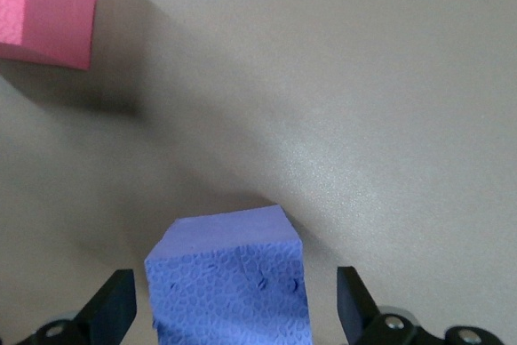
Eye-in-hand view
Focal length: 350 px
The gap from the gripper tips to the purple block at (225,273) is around 37 mm.
